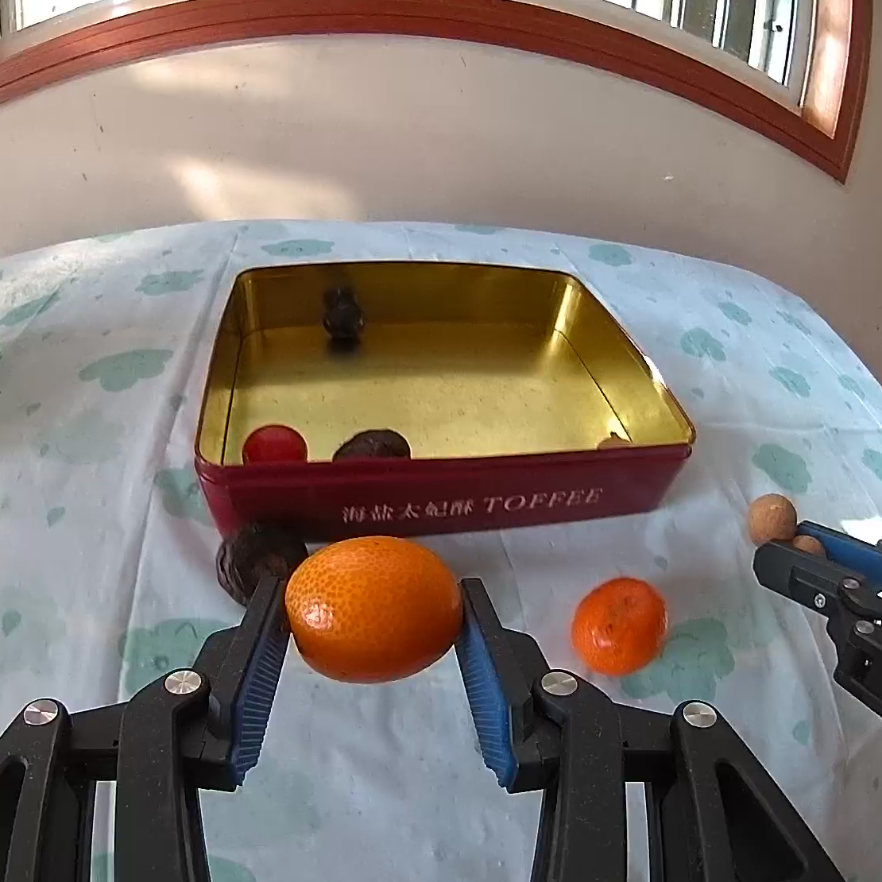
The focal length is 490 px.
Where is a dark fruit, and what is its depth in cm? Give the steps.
Position in the image: (257, 549)
Edge pixels: (219, 582), (293, 532)
Size in pixels = √((293 − 219)² + (582 − 532)²) = 89 px
True size ≈ 3.6 cm
Depth = focal length × true size ÷ size in pixels = 490 × 3.6 ÷ 89 = 19.8 cm
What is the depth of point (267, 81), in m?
0.448
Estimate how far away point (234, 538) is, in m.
0.183
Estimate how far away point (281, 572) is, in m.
0.186
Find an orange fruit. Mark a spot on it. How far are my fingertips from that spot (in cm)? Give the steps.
Where the fingertips would meet: pixel (368, 588), depth ≈ 13.1 cm
Orange fruit: pixel (373, 606), depth ≈ 9.7 cm
Forward = object depth − fingertip depth = 9.7 − 13.1 = -3.4 cm
Right of the fingertips ≈ 0.1 cm
Down from the fingertips ≈ -0.5 cm
Straight-line distance = √(forward² + right² + down²) = √((-3.4)² + 0.1² + (-0.5)²) = 3.4 cm
